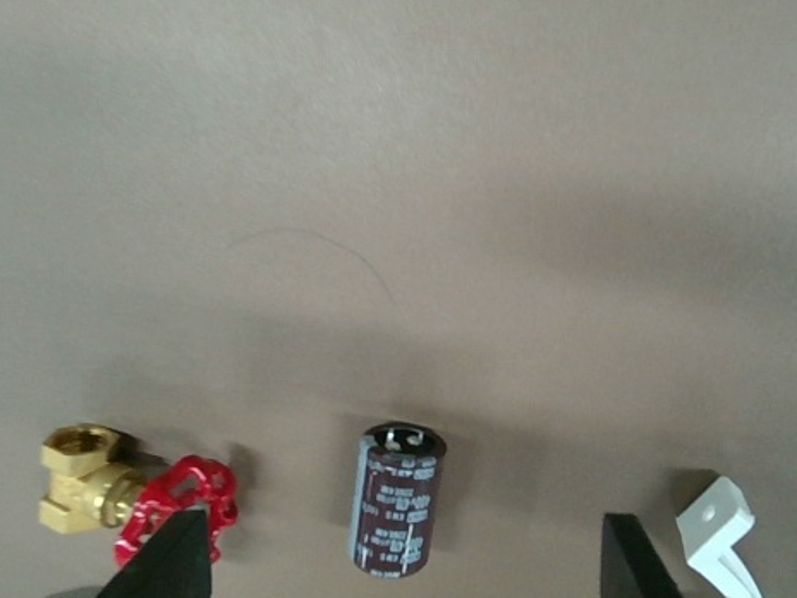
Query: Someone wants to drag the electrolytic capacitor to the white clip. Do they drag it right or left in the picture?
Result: Right
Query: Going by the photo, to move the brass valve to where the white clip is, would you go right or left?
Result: Right
